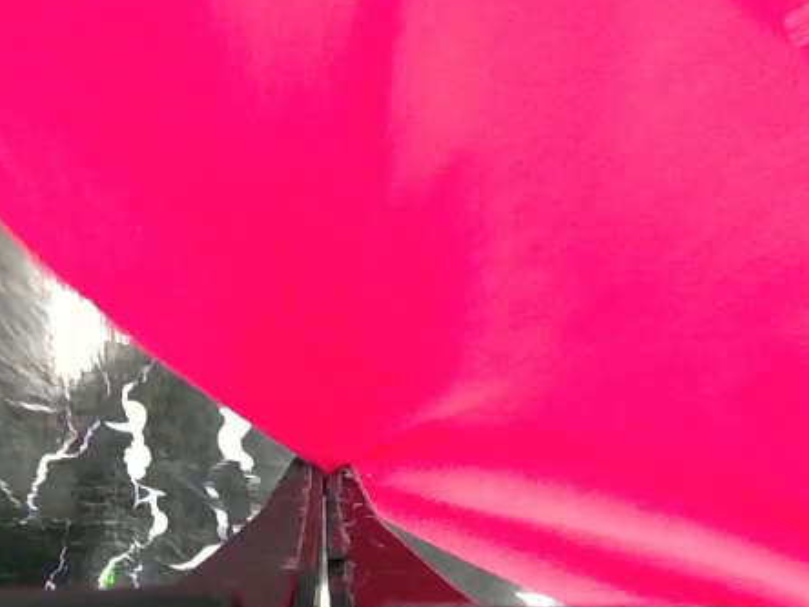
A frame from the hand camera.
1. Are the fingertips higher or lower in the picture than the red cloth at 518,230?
Lower.
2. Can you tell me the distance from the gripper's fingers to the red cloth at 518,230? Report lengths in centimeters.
12.0 centimeters.
